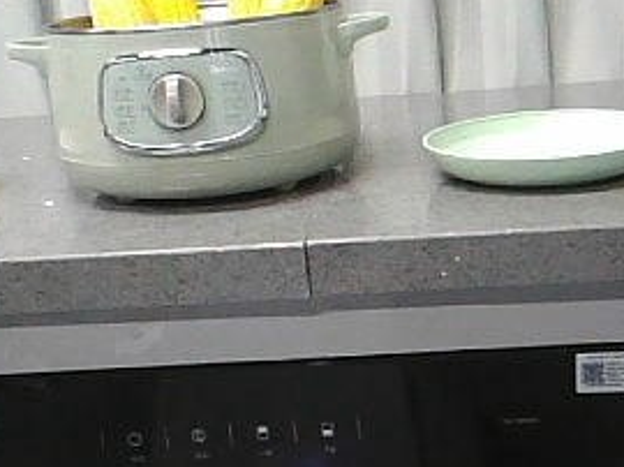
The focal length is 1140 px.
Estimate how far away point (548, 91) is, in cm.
129.0
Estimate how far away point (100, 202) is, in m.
0.915
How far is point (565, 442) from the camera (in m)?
0.817
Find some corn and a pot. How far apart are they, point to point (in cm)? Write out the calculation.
Corn: pixel (172, 1), depth ≈ 96.9 cm
Pot: pixel (223, 105), depth ≈ 82.4 cm
Offset in the image plane ≈ 13.4 cm
Depth offset = 96.9 - 82.4 = 14.5 cm
Straight-line distance = √(offset in the image plane² + depth offset²) = √(13.4² + 14.5²) = 19.7 cm
